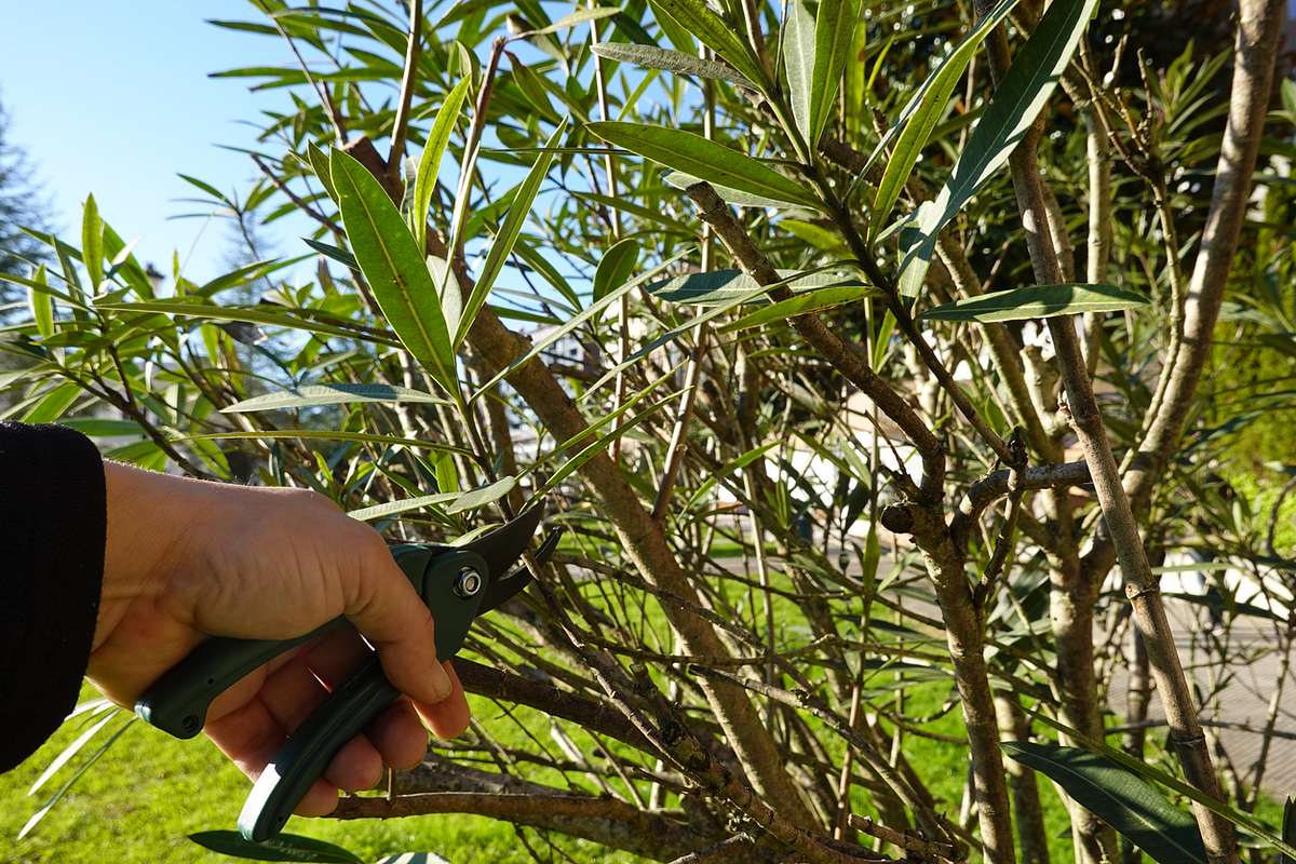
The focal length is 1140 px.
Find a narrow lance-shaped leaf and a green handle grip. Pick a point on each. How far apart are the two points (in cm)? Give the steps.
Narrow lance-shaped leaf: pixel (394, 267), depth ≈ 45.0 cm
Green handle grip: pixel (239, 660), depth ≈ 56.2 cm
Gap across the image ≈ 20.4 cm
Depth gap = 56.2 - 45.0 = 11.2 cm
Total distance = sqrt(gap across the image^2 + depth gap^2) = sqrt(20.4^2 + 11.2^2) = 23.3 cm
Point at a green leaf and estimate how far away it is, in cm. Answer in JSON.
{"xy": [240, 316], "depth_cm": 49.7}
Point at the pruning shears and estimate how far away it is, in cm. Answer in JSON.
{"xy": [364, 687], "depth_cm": 61.6}
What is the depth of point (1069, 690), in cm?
70.5
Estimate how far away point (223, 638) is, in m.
0.566
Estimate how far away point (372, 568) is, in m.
0.550
